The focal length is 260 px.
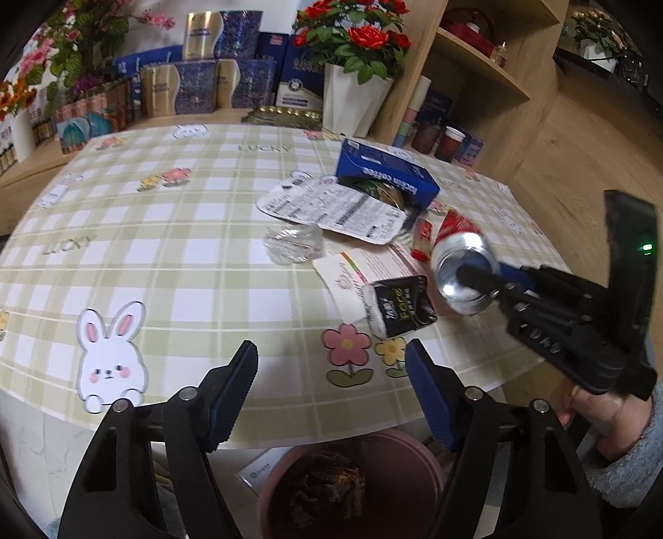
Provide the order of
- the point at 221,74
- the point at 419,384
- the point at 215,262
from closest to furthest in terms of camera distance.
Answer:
the point at 419,384 < the point at 215,262 < the point at 221,74

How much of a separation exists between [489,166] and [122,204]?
991 millimetres

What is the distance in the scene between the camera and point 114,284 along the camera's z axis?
0.566 feet

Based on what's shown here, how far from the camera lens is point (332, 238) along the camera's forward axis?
276 mm

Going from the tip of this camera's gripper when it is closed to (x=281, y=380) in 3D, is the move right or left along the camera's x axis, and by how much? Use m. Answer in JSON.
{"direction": "left", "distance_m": 0.034}

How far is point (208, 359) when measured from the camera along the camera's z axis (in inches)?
6.48

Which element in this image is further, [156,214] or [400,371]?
[156,214]

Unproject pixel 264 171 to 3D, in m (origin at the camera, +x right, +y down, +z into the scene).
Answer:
(-0.094, -0.152, 0.341)

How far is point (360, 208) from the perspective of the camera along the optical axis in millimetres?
279

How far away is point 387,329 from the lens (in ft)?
0.656

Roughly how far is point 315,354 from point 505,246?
417 mm

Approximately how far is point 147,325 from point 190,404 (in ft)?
0.462

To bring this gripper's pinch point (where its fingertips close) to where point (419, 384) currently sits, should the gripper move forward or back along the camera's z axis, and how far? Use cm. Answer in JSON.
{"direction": "back", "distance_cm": 3.8}

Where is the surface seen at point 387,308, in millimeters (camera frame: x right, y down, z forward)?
(48, 27, 207)

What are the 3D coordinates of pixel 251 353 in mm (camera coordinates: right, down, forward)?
(-34, 34, 104)

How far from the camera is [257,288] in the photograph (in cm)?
21.4

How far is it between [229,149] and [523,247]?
60.5 cm

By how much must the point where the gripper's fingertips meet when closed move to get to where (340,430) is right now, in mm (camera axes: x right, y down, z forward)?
(8, 74, 25)

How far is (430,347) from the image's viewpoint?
0.218 meters

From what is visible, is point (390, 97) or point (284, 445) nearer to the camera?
point (284, 445)

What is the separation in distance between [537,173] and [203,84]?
1.082 metres

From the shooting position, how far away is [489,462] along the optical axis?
0.042 m

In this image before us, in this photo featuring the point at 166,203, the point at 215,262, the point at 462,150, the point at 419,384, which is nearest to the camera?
the point at 419,384

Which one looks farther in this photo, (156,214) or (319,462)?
(319,462)

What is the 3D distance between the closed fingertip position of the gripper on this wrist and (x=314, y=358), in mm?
64

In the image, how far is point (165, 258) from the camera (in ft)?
0.679

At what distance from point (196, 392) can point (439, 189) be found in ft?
1.174
